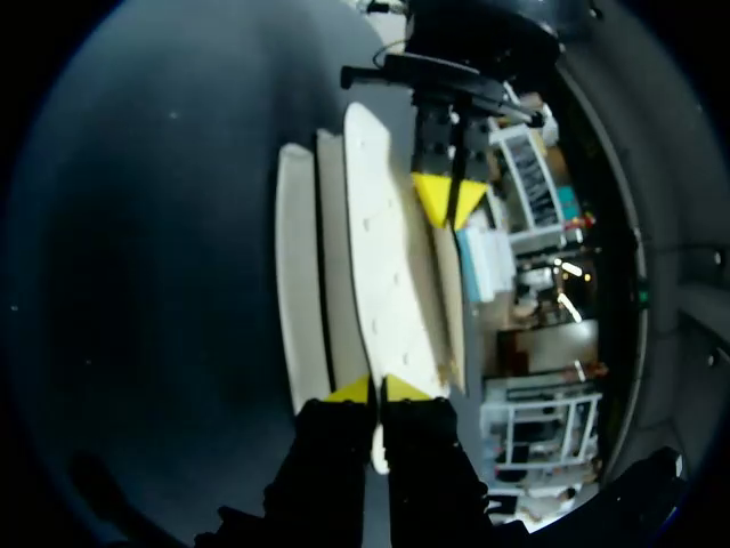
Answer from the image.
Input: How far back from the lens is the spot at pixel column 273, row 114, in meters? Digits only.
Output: 0.138
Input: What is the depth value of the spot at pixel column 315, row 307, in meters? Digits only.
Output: 0.137
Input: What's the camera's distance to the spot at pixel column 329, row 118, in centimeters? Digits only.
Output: 19.3
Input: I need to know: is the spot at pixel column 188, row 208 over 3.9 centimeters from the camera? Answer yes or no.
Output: yes
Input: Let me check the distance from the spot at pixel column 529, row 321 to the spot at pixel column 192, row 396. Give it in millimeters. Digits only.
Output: 5089
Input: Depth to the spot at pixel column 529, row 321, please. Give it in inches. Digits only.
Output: 159.6
